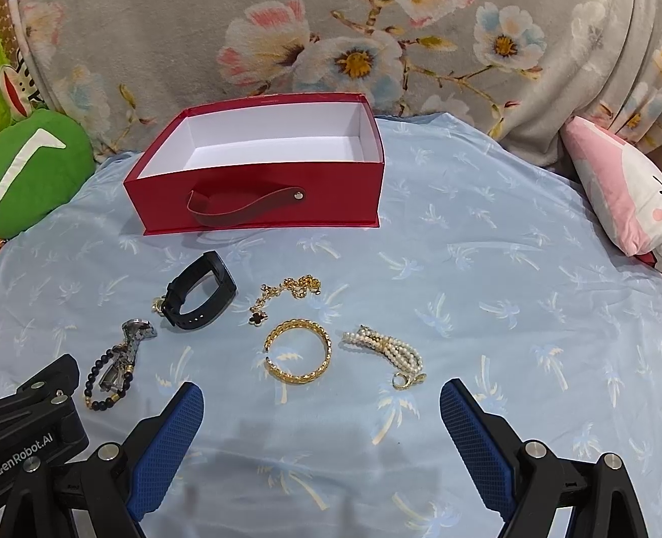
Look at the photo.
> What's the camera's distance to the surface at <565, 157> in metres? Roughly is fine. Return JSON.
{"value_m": 0.57}
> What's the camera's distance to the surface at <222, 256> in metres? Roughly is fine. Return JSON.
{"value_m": 0.35}
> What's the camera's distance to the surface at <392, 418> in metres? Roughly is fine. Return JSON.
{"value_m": 0.22}
